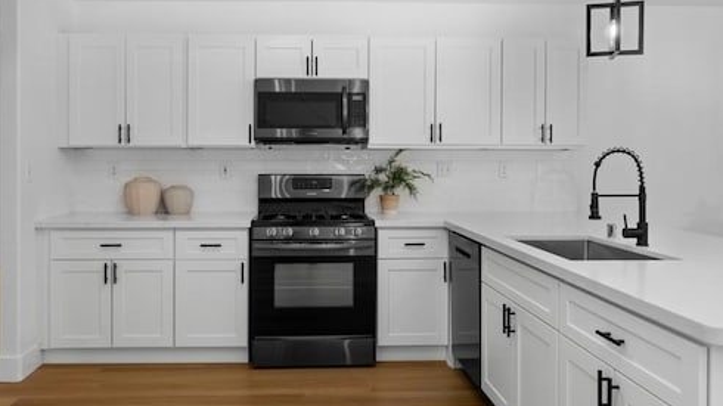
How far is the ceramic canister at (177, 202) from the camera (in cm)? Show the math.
Edges: (162, 200), (194, 200)
Actual span ≈ 23.0 cm
Span in pixels = 194 - 162 = 32 px
Focal length ≈ 560 px
Distance = focal length * actual span / span in pixels = 560 * 23.0 / 32 = 402.5 cm
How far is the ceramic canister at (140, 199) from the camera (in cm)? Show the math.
Edges: (142, 176), (142, 217)
Actual span ≈ 28.3 cm
Span in pixels = 217 - 176 = 41 px
Distance = focal length * actual span / span in pixels = 560 * 28.3 / 41 = 386.5 cm
